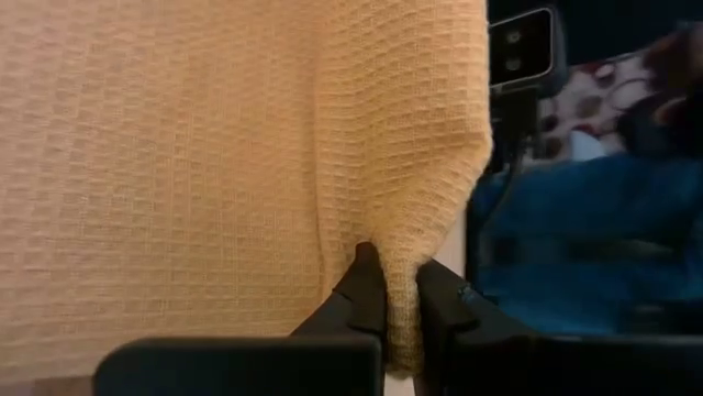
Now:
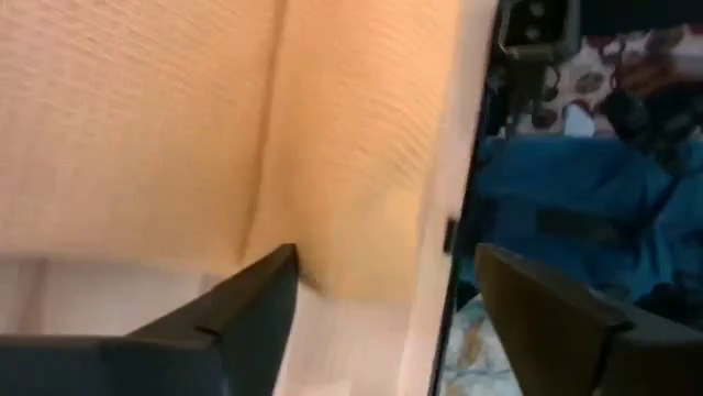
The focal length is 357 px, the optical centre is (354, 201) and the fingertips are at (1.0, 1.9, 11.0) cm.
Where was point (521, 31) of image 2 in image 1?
[501, 65]
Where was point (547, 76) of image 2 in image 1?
[541, 108]
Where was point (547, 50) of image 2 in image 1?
[535, 82]
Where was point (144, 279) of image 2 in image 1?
out of view
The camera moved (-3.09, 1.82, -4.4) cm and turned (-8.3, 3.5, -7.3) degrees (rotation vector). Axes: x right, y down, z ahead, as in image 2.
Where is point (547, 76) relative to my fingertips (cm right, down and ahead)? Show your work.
In image 1: (541, 108)
Lens distortion: small
With the camera's turn undone = (541, 108) rotated by (8.3, -3.5, 7.3) degrees = (535, 78)
Parallax in x = 535 − 547 = -12 px
Pixels from centre = 535 − 354 = 181 px
Depth = (focal length × move right − pixels from centre × move ahead) ÷ parallax = (357 × (-3.09) − 181 × (-4.4)) ÷ (-12) = (-1103.13 − (-796.4)) ÷ (-12) = -306.73 ÷ (-12) = 25.6 cm
Right of the camera = (x − centre x) × depth ÷ focal length = (547 − 354) × 25.6 ÷ 357 = 13.8 cm
Down from the camera = (y − centre y) × depth ÷ focal length = (76 − 201) × 25.6 ÷ 357 = -9.0 cm
Offset = (right, down, depth) − fingertips = (13.8, -9.0, 25.6) − (1.0, 1.9, 11.0) = (12.8, -10.9, 14.6) cm
Would closing now pinch that exact spot? no
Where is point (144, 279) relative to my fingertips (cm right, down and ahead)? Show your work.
In image 1: out of view, so can't triangulate
Estimated depth ≈ 10.7 cm
Right of the camera = (x − centre x) × depth ÷ focal length = (144 − 354) × 10.7 ÷ 357 = -6.3 cm
Down from the camera = (y − centre y) × depth ÷ focal length = (279 − 201) × 10.7 ÷ 357 = 2.3 cm
Offset = (right, down, depth) − fingertips = (-6.3, 2.3, 10.7) − (1.0, 1.9, 11.0) = (-7.3, 0.4, -0.3) cm
Would closing now pinch that exact spot? no
